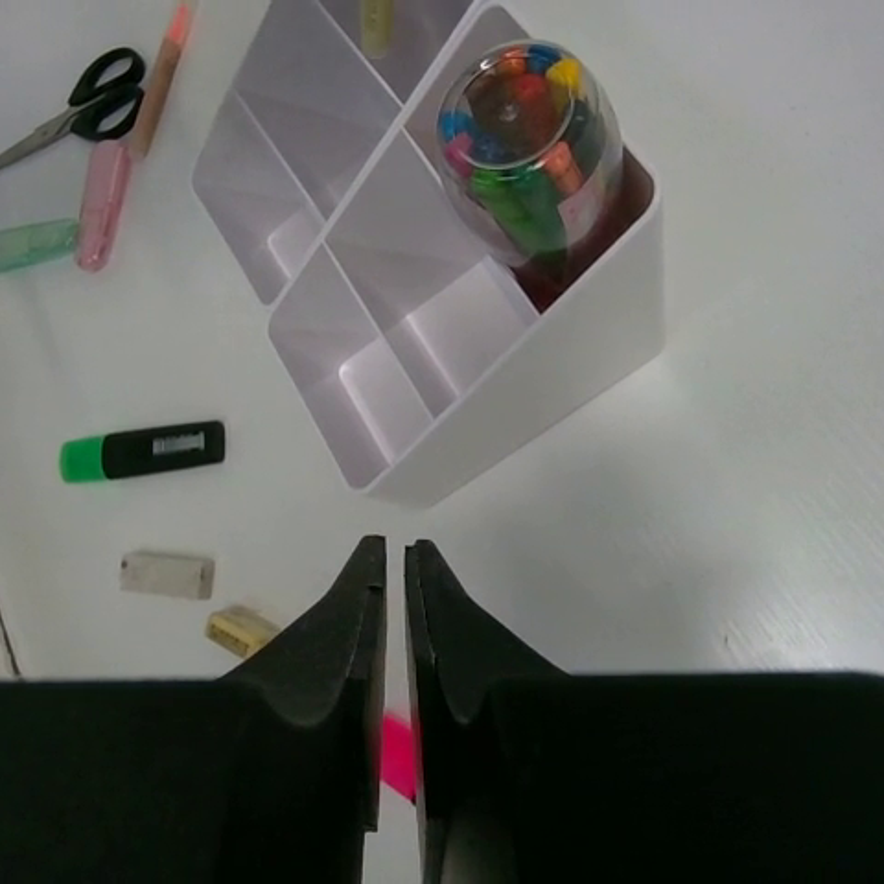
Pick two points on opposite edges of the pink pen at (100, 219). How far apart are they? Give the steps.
True span ≈ 8.6 cm
Opposite edges: (92, 272), (114, 143)
Apparent span = sqrt((114 - 92)^2 + (272 - 143)^2) = 131 px
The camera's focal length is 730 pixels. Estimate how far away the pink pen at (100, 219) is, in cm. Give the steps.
Distance from the camera = focal length * true span / apparent span = 730 * 8.6 / 131 = 47.9 cm
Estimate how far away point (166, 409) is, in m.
0.418
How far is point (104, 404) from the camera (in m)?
0.436
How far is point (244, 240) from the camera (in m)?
0.377
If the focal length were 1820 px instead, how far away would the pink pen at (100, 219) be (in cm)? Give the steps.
Distance from the camera = focal length * true span / apparent span = 1820 * 8.6 / 131 = 119.5 cm
